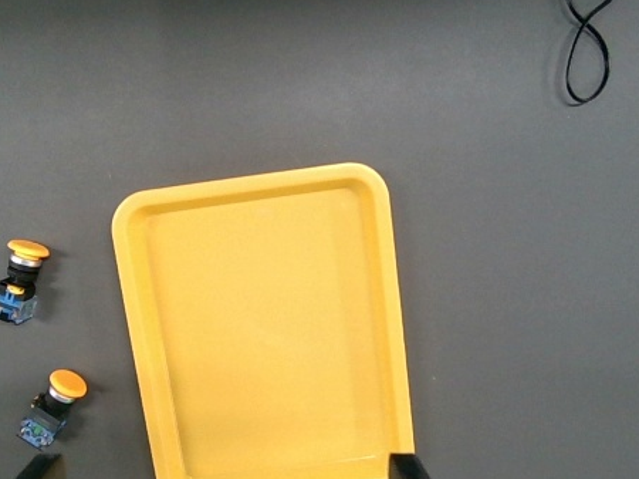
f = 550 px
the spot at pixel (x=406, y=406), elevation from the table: 3 cm
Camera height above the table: 56 cm
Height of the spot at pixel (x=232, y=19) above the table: 0 cm
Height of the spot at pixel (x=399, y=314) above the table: 3 cm
